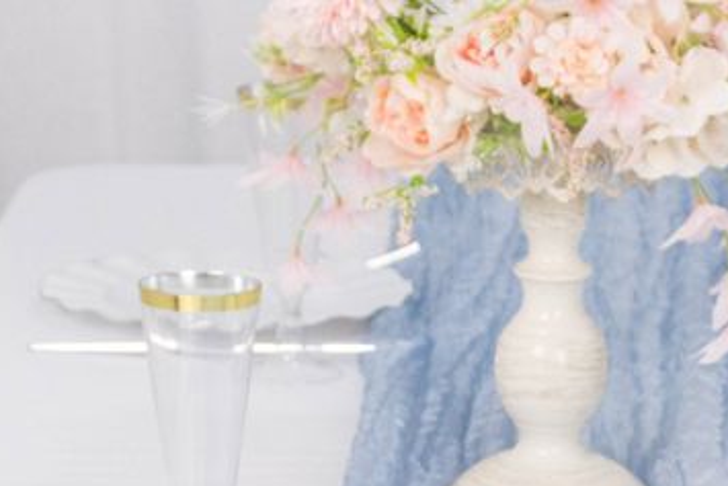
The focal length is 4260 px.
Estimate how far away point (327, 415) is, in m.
2.34
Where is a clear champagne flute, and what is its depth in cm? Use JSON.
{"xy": [201, 437], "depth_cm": 192.7}
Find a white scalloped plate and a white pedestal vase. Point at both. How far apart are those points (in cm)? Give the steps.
White scalloped plate: at (126, 273), depth ≈ 256.9 cm
White pedestal vase: at (552, 390), depth ≈ 212.3 cm
Gap across the image ≈ 28.1 cm
Depth gap = 256.9 − 212.3 = 44.6 cm
Distance = √(gap across the image² + depth gap²) = √(28.1² + 44.6²) = 52.7 cm
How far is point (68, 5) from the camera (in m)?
3.43
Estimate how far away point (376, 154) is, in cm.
197.8
